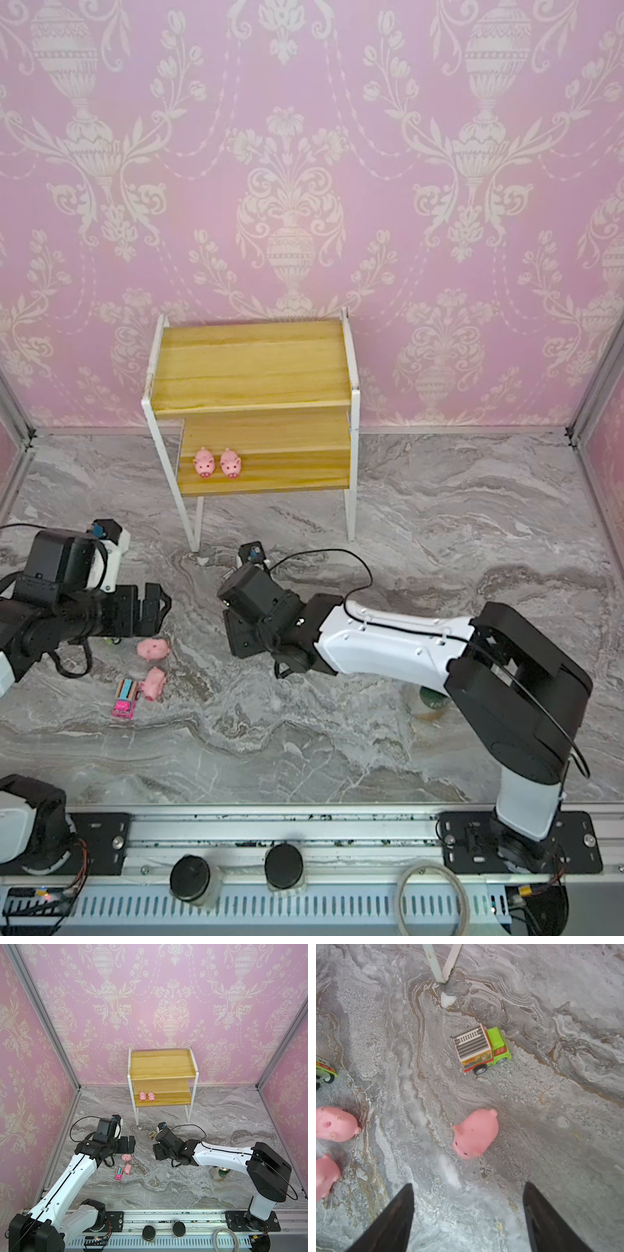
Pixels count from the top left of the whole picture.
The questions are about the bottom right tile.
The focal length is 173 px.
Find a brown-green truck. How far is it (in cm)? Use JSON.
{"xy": [481, 1049], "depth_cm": 14.7}
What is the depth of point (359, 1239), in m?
0.063
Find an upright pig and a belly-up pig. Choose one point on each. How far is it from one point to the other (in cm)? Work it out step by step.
Upright pig: pixel (475, 1133), depth: about 14.6 cm
Belly-up pig: pixel (330, 1123), depth: about 17.7 cm
Gap across the image: about 14.8 cm
Depth gap = 17.7 - 14.6 = 3.1 cm
Total distance = sqrt(gap across the image^2 + depth gap^2) = sqrt(14.8^2 + 3.1^2) = 15.1 cm
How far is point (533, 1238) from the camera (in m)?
0.086
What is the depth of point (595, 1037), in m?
0.168
